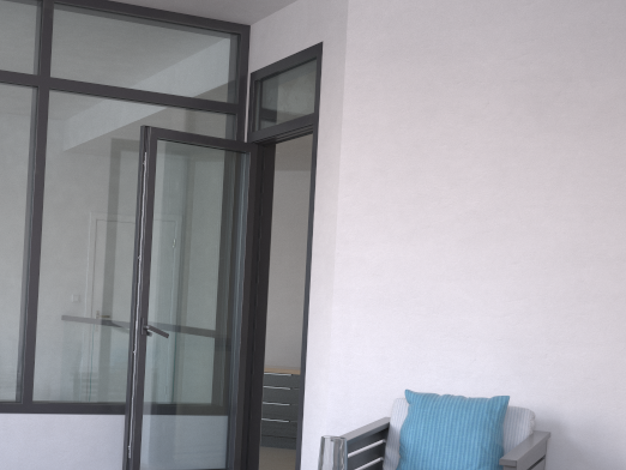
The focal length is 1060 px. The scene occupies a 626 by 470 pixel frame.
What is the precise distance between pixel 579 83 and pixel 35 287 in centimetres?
307

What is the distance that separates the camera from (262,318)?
6.47m

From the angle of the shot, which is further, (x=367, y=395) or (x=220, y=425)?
(x=220, y=425)

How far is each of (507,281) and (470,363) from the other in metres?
0.44

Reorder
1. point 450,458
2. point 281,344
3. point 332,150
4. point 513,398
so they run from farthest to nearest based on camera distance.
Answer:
1. point 281,344
2. point 332,150
3. point 513,398
4. point 450,458

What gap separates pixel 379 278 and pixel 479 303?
0.51 meters

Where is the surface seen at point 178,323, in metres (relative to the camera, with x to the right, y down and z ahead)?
(-0.78, 0.51, 6.07)

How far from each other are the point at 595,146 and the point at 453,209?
0.71 m

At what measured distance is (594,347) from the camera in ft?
16.7

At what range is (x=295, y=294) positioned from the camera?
10.6 m

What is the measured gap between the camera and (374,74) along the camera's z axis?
217 inches

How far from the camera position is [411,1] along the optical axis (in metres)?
5.49

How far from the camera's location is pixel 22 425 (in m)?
5.78

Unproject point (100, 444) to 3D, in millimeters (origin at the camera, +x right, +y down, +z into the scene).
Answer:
(-1225, 1205, 5993)

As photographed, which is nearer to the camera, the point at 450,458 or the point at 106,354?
the point at 450,458

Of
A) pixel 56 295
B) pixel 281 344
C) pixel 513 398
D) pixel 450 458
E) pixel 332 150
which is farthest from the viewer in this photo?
pixel 281 344

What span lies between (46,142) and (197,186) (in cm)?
90

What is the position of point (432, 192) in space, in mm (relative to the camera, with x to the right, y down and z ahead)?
(586, -206, 5362)

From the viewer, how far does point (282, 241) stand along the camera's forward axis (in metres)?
10.7

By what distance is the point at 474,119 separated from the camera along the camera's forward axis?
5.34m

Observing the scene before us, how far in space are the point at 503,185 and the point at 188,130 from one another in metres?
2.06

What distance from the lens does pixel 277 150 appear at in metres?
9.47

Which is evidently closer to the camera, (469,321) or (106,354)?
(469,321)
